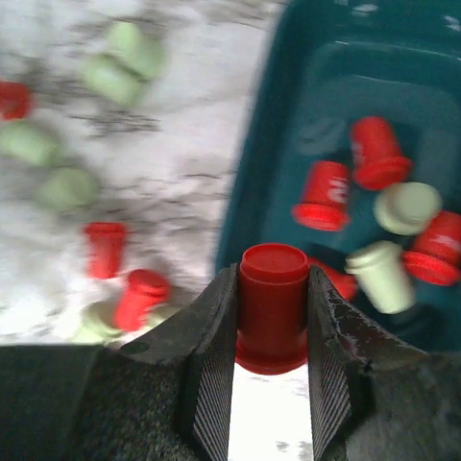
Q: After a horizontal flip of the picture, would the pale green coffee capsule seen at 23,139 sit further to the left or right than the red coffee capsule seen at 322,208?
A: right
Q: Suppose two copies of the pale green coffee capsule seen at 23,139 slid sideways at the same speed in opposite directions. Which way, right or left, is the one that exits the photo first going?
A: left
